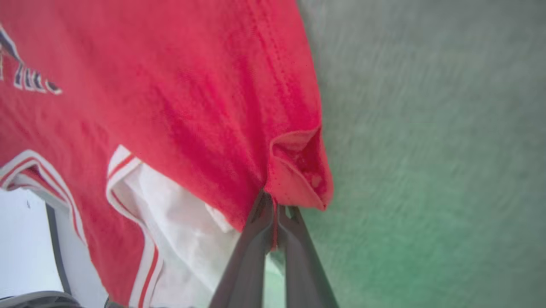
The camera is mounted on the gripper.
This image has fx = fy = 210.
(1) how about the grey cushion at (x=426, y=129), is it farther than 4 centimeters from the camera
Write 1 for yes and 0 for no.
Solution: 1
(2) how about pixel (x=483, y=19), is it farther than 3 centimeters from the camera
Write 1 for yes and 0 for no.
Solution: 1
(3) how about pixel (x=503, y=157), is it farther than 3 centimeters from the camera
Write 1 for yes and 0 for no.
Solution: 1
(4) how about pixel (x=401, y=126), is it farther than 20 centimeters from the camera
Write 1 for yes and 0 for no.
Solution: 0
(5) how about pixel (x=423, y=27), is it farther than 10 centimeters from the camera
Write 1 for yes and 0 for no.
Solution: 0
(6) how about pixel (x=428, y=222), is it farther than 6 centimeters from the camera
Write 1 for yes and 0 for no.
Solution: 1
